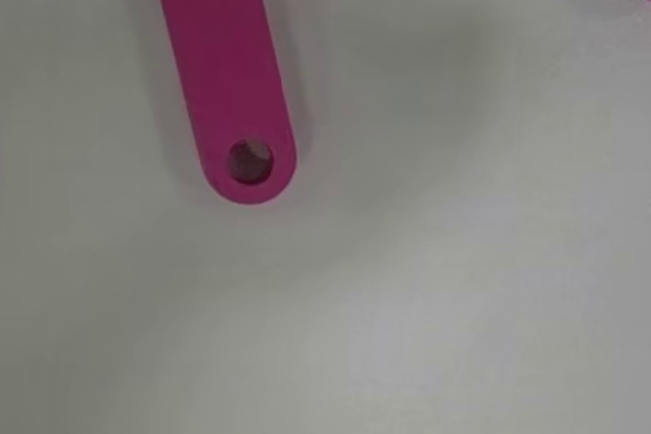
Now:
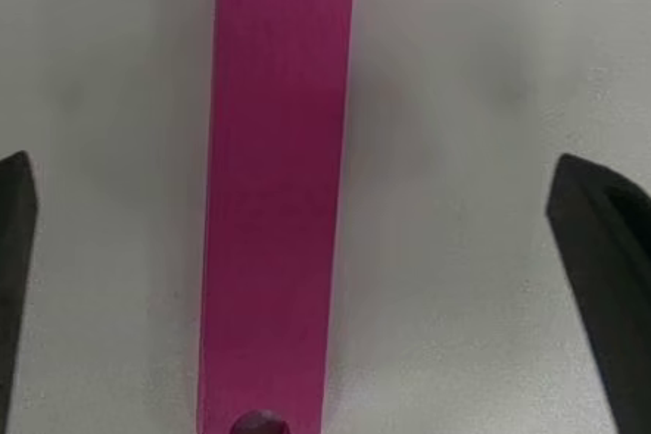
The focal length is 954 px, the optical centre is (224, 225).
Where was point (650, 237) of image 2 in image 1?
on the gripper
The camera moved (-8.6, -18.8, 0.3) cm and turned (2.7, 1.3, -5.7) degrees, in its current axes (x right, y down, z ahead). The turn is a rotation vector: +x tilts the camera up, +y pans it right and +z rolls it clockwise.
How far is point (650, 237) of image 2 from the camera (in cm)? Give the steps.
In image 1: it moves with the camera, so can't triangulate
Depth by eye ≈ 10.5 cm
